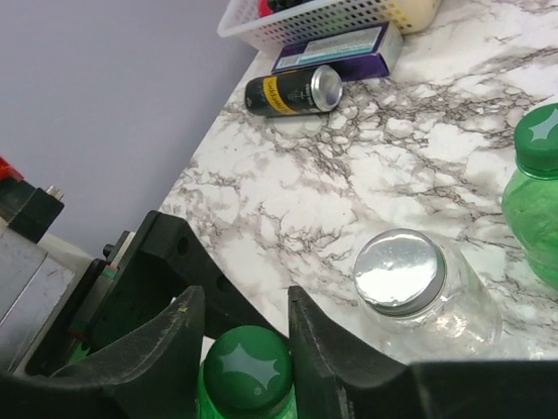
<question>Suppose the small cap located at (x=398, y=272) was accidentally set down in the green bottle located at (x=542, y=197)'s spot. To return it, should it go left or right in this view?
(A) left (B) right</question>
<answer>(A) left</answer>
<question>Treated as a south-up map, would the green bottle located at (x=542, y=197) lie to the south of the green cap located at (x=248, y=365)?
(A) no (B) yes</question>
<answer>(B) yes</answer>
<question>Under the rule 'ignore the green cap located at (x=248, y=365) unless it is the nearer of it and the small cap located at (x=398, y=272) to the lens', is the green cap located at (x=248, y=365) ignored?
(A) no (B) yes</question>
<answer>(A) no</answer>
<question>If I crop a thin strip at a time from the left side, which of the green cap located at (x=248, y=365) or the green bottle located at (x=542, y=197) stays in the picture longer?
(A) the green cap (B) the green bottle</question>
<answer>(B) the green bottle</answer>
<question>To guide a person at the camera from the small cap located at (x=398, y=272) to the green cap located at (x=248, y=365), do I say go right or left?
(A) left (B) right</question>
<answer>(A) left</answer>
